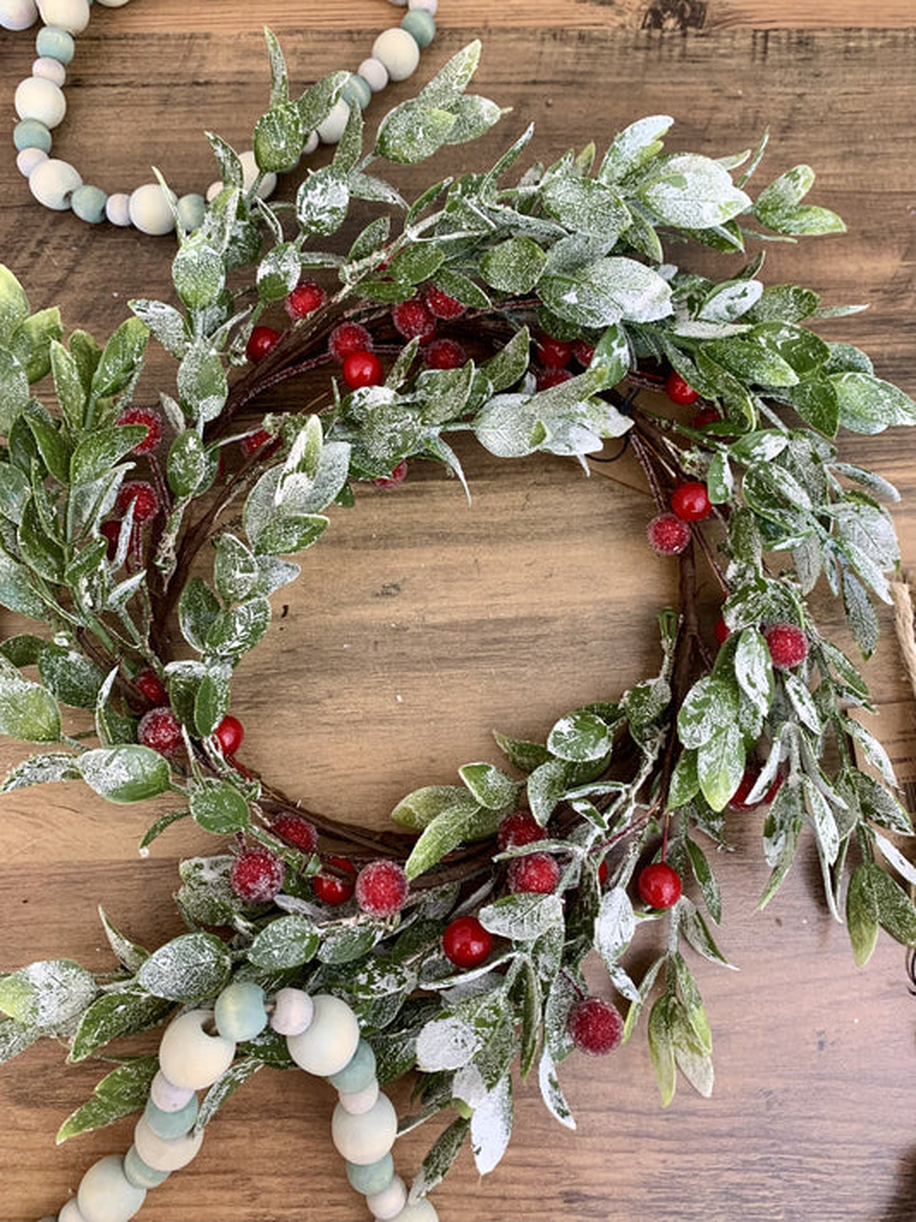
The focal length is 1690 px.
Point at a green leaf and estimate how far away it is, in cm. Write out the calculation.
Position in the image: (112, 1099)
Endpoints: (57, 1142), (158, 1063)
Span in pixels = √((158 − 57)² + (1142 − 1063)²) = 128 px
Physical span ≈ 3.5 cm
Depth = focal length × physical span ÷ span in pixels = 1690 × 3.5 ÷ 128 = 46.2 cm
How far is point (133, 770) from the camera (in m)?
0.427
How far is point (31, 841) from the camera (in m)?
0.501
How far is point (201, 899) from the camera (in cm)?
47.5
